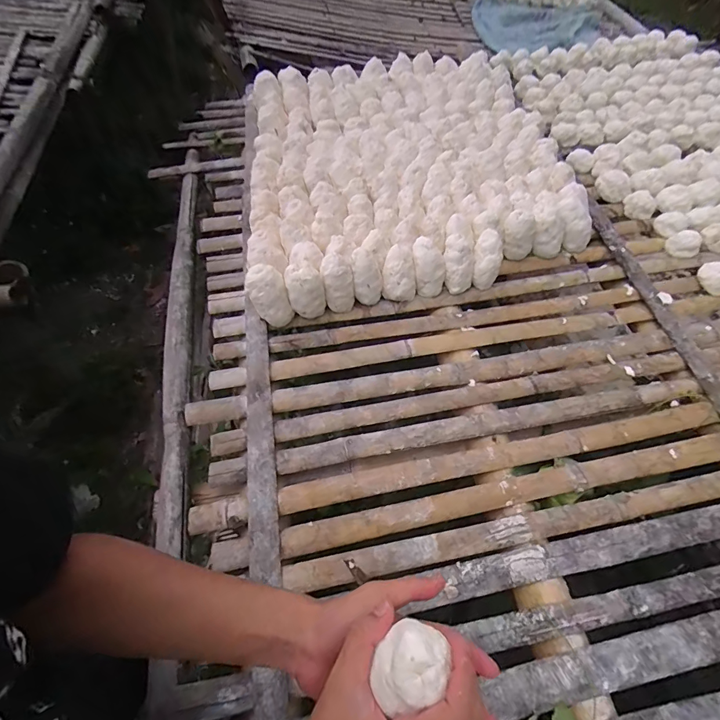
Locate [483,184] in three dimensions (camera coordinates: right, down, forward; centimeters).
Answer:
(30.5, -43.4, 97.5)

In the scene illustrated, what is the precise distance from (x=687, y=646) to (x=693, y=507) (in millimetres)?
213

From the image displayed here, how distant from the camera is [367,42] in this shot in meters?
1.707

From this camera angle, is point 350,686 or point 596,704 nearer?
point 350,686

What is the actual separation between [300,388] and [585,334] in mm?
609

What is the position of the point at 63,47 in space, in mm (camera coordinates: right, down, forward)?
(-1056, -1112, 1404)

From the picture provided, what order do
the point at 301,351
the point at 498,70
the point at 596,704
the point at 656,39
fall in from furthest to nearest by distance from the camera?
the point at 656,39
the point at 498,70
the point at 301,351
the point at 596,704

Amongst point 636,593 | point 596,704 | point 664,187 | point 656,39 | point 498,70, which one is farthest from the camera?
point 656,39

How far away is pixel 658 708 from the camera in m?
0.516

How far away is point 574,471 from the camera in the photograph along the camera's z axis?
0.677 metres

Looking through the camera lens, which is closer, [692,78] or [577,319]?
[577,319]

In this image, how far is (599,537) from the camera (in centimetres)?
62.5

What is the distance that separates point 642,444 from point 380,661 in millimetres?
656

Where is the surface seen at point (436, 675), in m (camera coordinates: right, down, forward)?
(0.051, 0.210, 0.262)

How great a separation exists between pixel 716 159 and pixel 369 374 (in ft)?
3.737

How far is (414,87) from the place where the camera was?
1.238 m

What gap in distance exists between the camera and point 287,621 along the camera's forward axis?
1.093ft

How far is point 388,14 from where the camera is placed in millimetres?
1834

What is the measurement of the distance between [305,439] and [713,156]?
1316 mm

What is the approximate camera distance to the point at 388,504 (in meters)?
0.645

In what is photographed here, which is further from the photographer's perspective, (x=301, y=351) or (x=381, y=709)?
(x=301, y=351)

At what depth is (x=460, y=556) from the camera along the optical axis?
0.606 metres

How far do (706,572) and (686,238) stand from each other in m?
0.726
